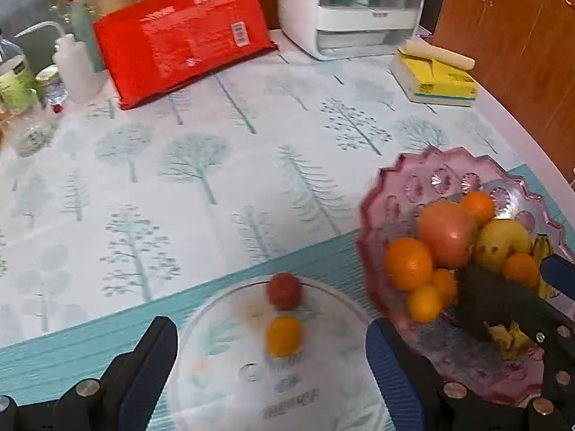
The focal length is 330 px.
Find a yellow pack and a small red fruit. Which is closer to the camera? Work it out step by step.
Yellow pack: pixel (436, 79), depth: about 44.1 cm
Small red fruit: pixel (284, 291), depth: about 28.9 cm
Depths: 28.9 < 44.1
Answer: small red fruit
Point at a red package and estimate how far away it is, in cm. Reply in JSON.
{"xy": [184, 36], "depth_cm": 42.5}
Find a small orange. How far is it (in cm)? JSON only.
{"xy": [283, 336], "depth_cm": 27.0}
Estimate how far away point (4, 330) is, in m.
0.28
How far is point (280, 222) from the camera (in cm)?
35.8
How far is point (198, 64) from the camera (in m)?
0.46
